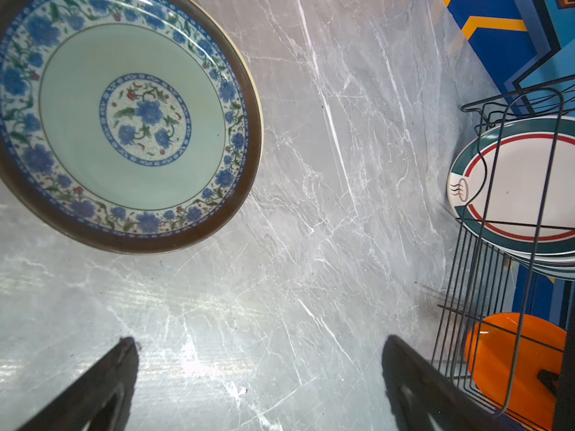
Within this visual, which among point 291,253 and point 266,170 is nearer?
point 266,170

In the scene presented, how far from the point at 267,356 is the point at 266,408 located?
4.9 centimetres

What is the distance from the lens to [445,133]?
0.414m

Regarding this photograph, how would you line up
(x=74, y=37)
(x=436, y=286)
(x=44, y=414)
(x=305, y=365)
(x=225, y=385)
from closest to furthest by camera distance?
1. (x=44, y=414)
2. (x=74, y=37)
3. (x=225, y=385)
4. (x=305, y=365)
5. (x=436, y=286)

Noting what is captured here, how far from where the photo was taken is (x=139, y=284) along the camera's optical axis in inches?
6.75

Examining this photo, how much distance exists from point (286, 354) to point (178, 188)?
7.36 inches

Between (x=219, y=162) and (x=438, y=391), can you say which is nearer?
(x=438, y=391)

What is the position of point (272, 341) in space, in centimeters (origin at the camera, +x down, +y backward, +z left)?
(11.2, -24.5, 1.6)

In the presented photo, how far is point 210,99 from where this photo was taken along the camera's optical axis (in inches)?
7.05

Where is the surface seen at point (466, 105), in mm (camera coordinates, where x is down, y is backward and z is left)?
(-159, -414, -271)

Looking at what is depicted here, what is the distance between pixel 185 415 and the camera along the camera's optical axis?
20.0 centimetres

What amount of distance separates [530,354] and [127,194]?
0.644m

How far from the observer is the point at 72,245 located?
0.480 ft

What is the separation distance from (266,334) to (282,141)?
0.169 metres

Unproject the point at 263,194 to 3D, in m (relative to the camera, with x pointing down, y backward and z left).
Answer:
(-0.018, -0.227, 0.023)

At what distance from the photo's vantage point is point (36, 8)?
108mm

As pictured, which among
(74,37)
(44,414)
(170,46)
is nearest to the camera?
(44,414)

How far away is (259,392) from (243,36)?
297mm

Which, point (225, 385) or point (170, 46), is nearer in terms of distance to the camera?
point (170, 46)

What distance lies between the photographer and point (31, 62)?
112 mm

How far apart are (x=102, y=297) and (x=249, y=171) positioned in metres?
0.129

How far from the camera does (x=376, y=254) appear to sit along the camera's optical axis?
1.086 ft

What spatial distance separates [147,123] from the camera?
15.2 centimetres
